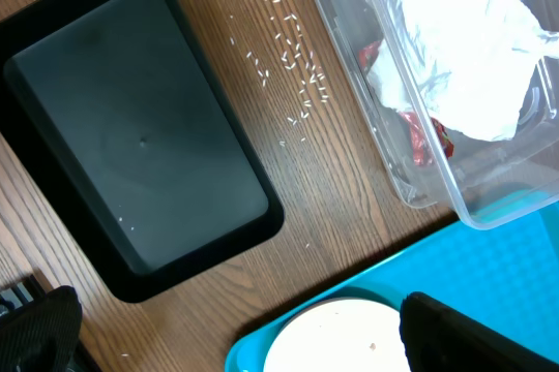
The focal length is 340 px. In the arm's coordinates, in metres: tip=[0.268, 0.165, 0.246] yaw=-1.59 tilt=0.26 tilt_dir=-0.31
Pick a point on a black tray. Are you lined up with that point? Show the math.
Black tray: pixel (94, 87)
Going straight down, the gripper lands at: (223, 168)
Error right in the image ≈ -0.122 m
Error up in the image ≈ 0.078 m
Image right, in the arm's axes = (cos(yaw), sin(yaw)) = (cos(-1.59), sin(-1.59)) = (-0.019, -1.000)
Image up, in the arm's axes = (-sin(yaw), cos(yaw)) = (1.000, -0.019)
Move = error right · image right + error up · image up = -0.122 · (-0.019, -1.000) + 0.078 · (1.000, -0.019) = (0.080, 0.121) m
Target = tip + move = (0.268, 0.165) + (0.080, 0.121) = (0.348, 0.286) m
Distance to move = √(0.080² + 0.121²) = 0.145 m
Lined up (within 0.02 m)? 0.145 ≥ 0.02, so no
